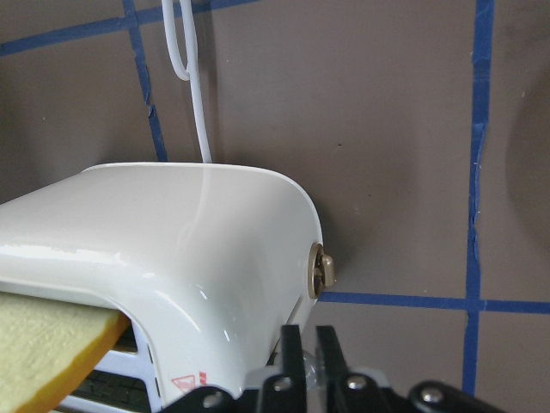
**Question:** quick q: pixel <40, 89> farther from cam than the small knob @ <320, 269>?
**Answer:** Yes.

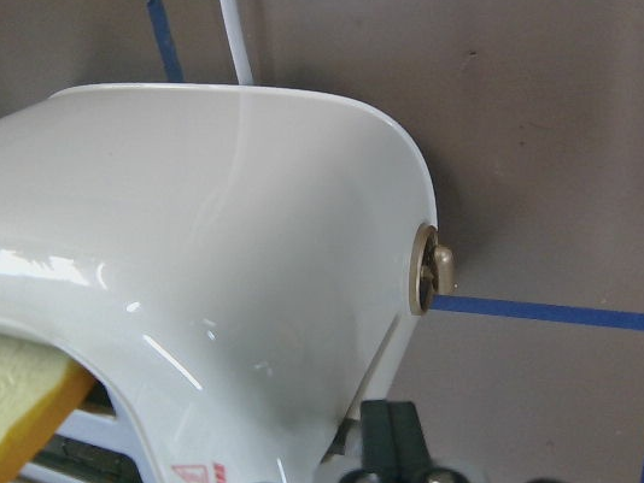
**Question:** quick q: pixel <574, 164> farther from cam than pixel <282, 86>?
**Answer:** No.

